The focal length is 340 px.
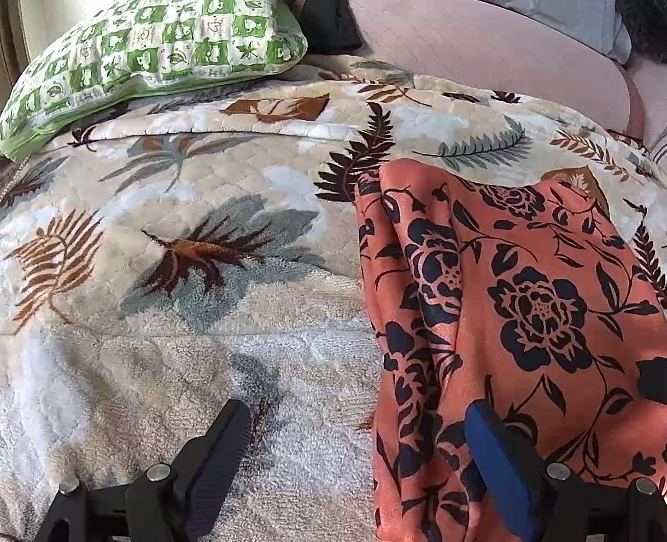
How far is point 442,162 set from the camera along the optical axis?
325 mm

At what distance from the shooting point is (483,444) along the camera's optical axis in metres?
0.08

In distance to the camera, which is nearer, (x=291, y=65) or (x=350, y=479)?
(x=350, y=479)

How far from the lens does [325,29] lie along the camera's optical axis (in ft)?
1.43

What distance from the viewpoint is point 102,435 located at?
132 mm

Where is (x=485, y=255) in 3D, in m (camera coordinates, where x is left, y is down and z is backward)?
(-0.084, -0.010, -0.173)

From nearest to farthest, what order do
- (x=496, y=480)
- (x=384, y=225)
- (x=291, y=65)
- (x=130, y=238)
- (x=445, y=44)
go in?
(x=496, y=480), (x=384, y=225), (x=130, y=238), (x=291, y=65), (x=445, y=44)

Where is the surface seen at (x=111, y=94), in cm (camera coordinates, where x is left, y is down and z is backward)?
(30.6, -25.4, -34.0)

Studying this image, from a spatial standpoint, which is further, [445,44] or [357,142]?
[445,44]

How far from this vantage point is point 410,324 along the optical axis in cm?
15.5

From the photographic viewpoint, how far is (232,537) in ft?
0.38

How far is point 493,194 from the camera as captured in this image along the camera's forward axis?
8.97 inches

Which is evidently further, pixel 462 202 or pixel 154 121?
pixel 154 121

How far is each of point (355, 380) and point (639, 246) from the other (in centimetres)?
38.4

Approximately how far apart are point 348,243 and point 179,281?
0.12 metres

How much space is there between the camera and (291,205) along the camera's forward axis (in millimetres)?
263

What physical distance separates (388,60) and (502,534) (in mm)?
607

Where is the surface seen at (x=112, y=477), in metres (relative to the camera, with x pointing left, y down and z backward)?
(0.117, 0.099, -0.119)

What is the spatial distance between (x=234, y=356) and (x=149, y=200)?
17.8 centimetres

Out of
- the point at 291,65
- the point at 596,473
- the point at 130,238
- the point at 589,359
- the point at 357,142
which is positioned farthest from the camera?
the point at 291,65

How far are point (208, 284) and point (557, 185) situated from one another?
28.9cm

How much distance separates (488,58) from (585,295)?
0.53 meters

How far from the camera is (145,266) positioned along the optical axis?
215 millimetres
